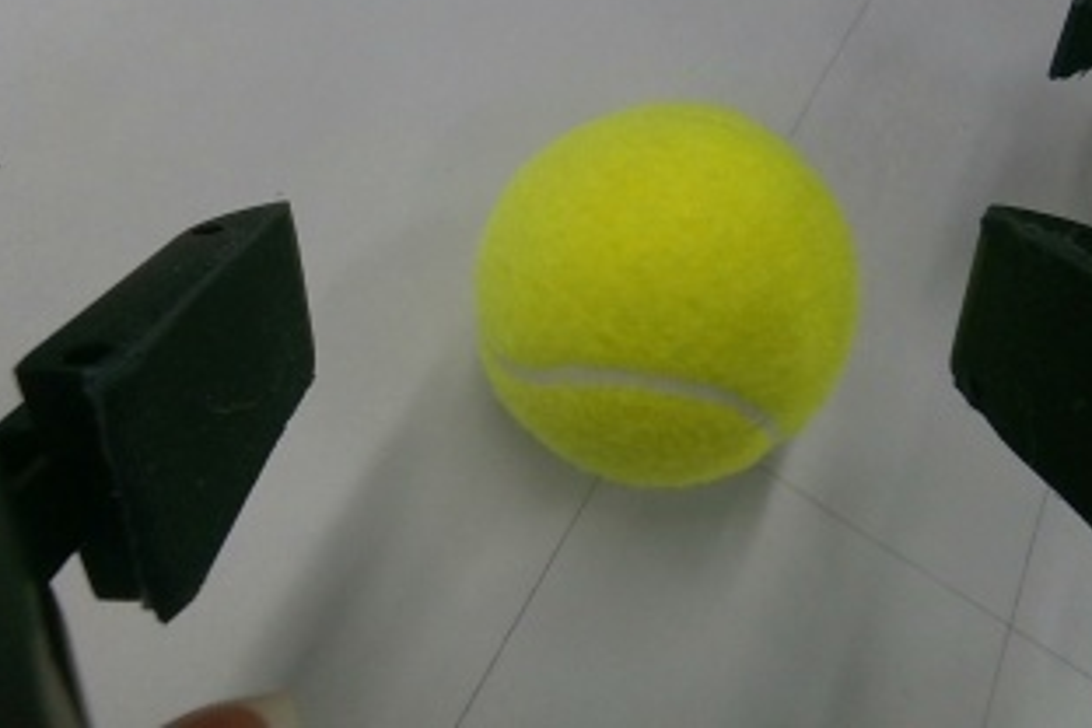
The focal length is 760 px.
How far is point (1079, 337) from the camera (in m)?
0.076
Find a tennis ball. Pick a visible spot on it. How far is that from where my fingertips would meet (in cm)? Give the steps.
Where the fingertips would meet: pixel (617, 275), depth ≈ 10.8 cm
Tennis ball: pixel (666, 295), depth ≈ 10.6 cm
Ahead = object depth − fingertip depth = 10.6 − 10.8 = -0.2 cm
Right of the fingertips ≈ 0.7 cm
Down from the fingertips ≈ 0.3 cm
Distance = √(ahead² + right² + down²) = √((-0.2)² + 0.7² + 0.3²) = 0.8 cm
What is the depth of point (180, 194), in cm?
15.9
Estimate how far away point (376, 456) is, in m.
0.148
